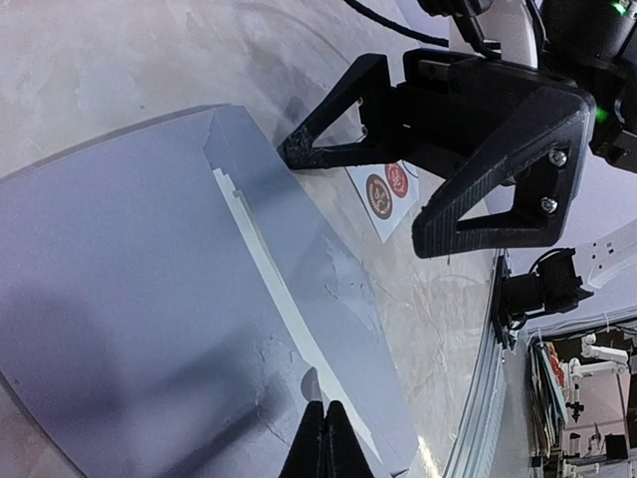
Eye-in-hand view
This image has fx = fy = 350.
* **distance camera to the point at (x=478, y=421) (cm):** 32.4
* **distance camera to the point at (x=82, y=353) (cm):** 7.6
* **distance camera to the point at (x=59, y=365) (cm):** 7.1
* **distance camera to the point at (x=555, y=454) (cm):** 243.3
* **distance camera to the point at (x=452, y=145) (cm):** 17.1
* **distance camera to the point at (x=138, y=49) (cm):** 11.5
